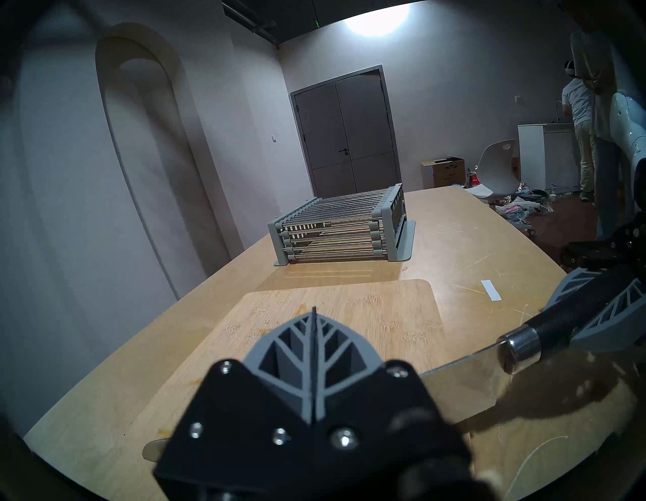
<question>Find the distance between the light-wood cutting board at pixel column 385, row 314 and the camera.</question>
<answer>245 millimeters</answer>
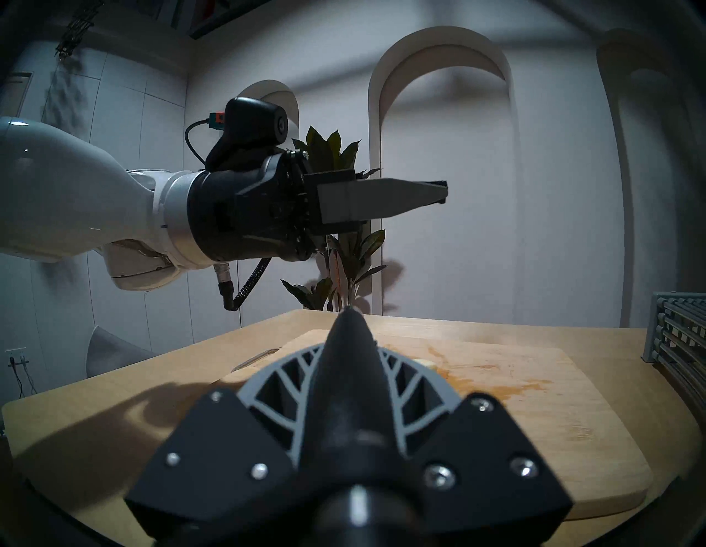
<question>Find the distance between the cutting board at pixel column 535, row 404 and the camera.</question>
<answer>197 millimeters</answer>
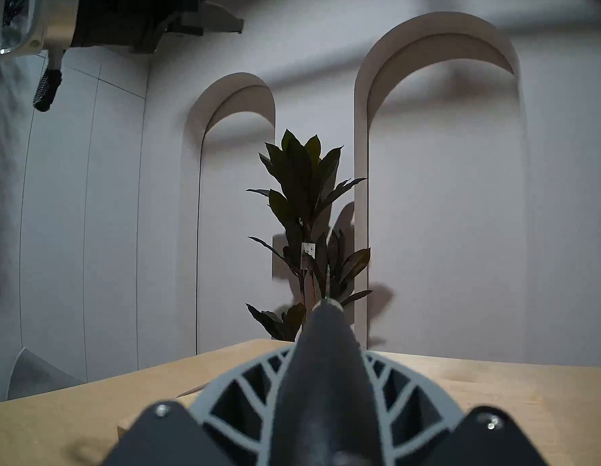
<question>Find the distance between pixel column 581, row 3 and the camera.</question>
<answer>1187 millimeters</answer>
